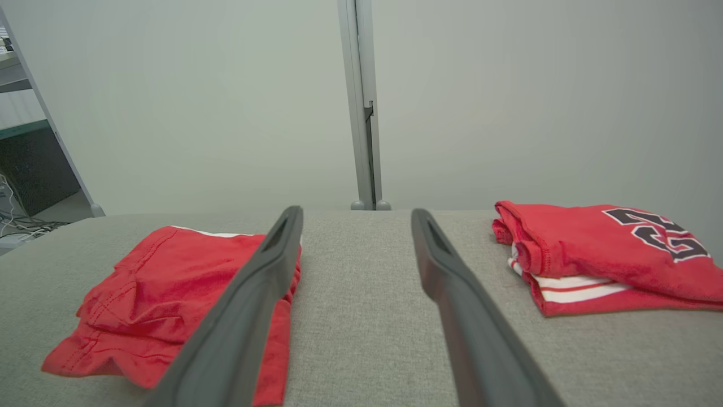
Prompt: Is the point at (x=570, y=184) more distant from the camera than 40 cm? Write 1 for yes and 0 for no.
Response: 1

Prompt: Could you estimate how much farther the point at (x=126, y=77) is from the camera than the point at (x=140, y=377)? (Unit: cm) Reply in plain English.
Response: It's 57.4 cm farther away.

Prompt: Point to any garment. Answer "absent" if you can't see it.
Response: (x=170, y=288)

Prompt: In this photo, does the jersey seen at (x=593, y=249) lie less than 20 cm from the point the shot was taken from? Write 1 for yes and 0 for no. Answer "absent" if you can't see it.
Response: 0

